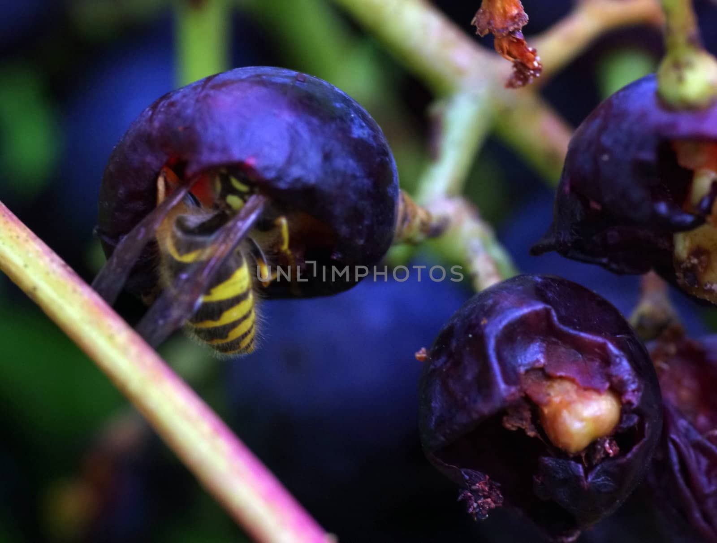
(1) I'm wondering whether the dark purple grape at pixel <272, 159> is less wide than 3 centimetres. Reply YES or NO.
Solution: YES
